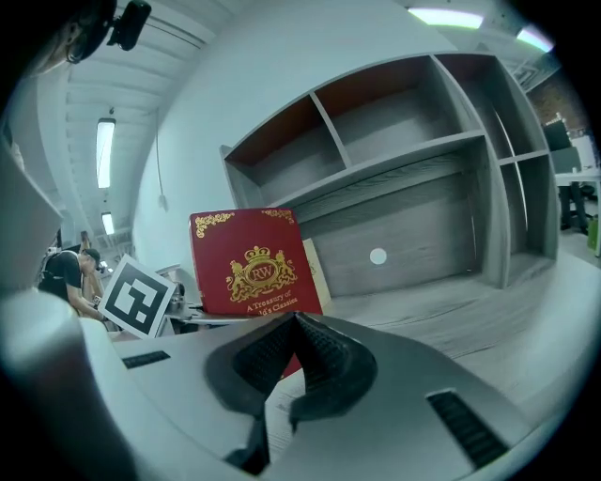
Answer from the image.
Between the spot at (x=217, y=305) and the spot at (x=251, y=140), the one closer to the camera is the spot at (x=217, y=305).
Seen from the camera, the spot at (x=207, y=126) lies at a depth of 55.3 cm.
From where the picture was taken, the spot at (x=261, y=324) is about 8.2 cm away.
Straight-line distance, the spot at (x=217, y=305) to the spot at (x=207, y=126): 89.0 cm.
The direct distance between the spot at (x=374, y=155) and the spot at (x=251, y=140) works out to 34.1 cm.
